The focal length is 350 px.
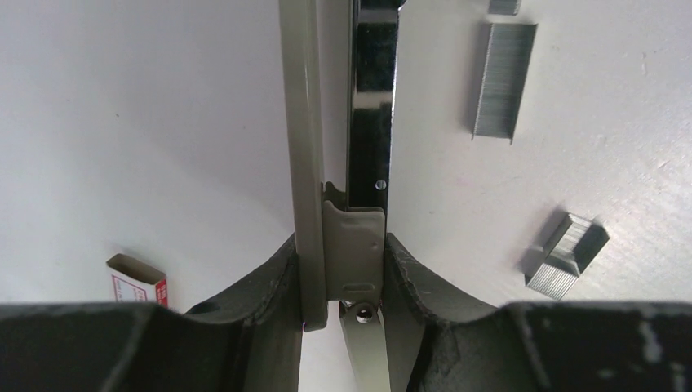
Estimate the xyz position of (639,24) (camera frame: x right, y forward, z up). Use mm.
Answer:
(79, 95, 48)

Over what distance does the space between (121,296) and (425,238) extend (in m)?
0.197

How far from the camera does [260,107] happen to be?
0.148 m

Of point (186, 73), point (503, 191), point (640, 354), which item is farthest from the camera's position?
point (186, 73)

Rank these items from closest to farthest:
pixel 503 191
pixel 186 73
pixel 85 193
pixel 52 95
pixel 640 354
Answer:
pixel 640 354 → pixel 503 191 → pixel 186 73 → pixel 52 95 → pixel 85 193

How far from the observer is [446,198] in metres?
0.135

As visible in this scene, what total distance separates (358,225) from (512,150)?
5.9 cm

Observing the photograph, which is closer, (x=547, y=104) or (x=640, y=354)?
(x=640, y=354)

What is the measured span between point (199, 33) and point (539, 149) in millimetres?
138

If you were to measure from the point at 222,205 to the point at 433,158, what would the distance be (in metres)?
0.109

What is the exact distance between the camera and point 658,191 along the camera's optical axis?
109 mm

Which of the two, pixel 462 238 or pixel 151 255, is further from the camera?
pixel 151 255

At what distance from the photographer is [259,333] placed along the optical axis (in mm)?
63

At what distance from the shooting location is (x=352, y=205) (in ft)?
0.386

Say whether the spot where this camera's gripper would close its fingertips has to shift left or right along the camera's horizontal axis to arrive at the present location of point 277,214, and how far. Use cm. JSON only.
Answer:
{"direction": "left", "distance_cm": 3.2}

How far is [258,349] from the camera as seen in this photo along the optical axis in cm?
6.2

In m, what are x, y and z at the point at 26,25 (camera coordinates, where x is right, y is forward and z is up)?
(-0.164, 0.178, 0.088)

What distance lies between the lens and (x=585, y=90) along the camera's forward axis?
0.346ft

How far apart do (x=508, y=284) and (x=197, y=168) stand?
0.152 m

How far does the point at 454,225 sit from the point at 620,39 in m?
0.077

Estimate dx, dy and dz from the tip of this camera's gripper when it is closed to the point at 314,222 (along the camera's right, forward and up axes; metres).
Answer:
(-0.009, -0.040, 0.010)

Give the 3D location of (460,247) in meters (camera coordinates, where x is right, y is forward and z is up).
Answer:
(0.045, 0.141, -0.019)

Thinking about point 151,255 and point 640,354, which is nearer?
point 640,354

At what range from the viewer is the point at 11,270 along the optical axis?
11.75 inches

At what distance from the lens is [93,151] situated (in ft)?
0.650

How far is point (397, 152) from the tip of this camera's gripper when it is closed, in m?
0.043

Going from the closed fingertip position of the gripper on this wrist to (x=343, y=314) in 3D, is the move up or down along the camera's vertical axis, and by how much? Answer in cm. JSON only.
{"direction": "down", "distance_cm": 2.5}
